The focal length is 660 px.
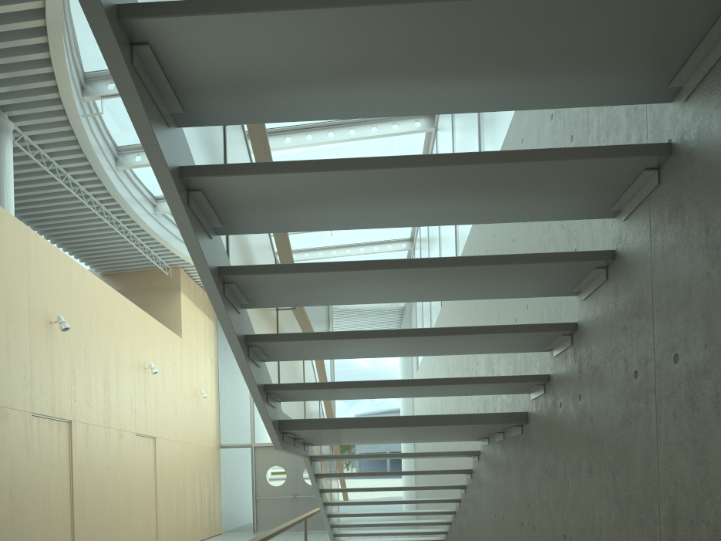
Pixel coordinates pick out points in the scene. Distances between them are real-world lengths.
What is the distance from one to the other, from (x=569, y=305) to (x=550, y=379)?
1.51ft

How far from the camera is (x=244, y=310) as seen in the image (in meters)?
3.13

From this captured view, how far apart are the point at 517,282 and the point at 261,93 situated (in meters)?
1.31

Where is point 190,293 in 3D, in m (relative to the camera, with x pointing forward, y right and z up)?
(14.18, -3.55, -0.48)

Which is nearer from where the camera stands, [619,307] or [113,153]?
[619,307]

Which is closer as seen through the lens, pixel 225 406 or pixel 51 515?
pixel 51 515

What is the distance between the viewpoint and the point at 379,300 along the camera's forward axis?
9.98 feet

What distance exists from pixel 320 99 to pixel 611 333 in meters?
1.38

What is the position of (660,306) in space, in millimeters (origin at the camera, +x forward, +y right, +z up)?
(2178, 960, -114)

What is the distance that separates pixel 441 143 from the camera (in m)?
9.34

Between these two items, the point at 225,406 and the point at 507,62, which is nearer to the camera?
the point at 507,62

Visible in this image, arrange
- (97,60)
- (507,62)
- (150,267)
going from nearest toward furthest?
(507,62), (97,60), (150,267)

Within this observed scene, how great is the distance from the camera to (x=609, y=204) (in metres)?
2.55

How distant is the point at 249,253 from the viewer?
3493 millimetres

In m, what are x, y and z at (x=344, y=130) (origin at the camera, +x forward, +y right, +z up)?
(10.05, -0.23, 1.83)

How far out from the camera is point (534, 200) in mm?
2483

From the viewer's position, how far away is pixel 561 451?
10.4 feet

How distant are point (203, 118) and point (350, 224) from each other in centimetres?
66

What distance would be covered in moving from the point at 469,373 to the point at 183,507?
802 centimetres

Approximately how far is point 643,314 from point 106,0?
1.80 meters

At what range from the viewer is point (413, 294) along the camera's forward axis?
9.74ft

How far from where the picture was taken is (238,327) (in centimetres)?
295

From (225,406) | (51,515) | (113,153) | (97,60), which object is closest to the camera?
(51,515)
